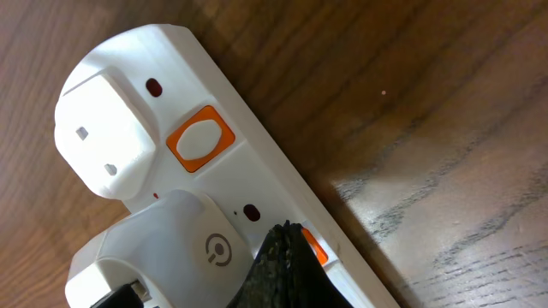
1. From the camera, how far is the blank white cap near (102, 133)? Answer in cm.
The camera sees the blank white cap near (102, 133) at a depth of 10.2 cm.
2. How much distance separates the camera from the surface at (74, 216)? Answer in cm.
The z-distance from the camera to the surface at (74, 216) is 18.1 cm.
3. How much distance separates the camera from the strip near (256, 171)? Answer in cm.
Seen from the camera, the strip near (256, 171) lies at a depth of 9.5 cm.
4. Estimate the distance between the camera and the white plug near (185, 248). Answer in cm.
The z-distance from the camera to the white plug near (185, 248) is 7.5 cm.
